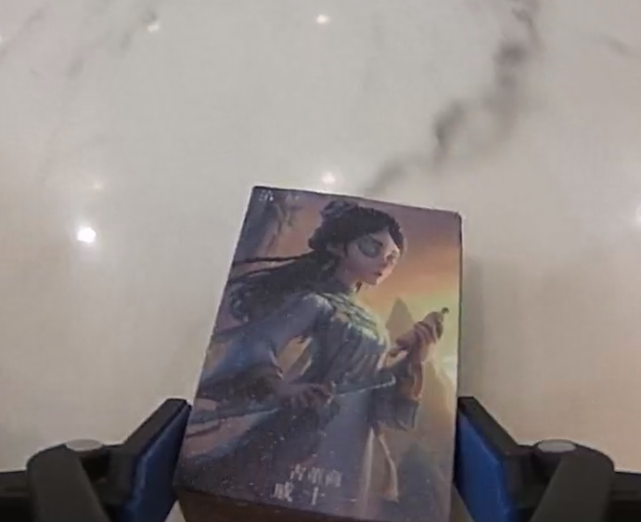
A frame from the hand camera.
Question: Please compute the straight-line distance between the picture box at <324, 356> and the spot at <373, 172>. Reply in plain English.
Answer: roughly 94 millimetres

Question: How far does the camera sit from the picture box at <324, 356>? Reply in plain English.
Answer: Maybe 131 millimetres.

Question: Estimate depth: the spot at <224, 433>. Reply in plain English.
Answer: Maybe 121 millimetres.

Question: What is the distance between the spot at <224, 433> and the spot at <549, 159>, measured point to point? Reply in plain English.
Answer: Best guess: 144 millimetres.

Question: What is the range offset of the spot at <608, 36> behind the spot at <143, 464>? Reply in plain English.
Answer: The spot at <608, 36> sits 147 millimetres further back.

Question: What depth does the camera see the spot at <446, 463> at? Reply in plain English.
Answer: It's roughly 119 millimetres from the lens.

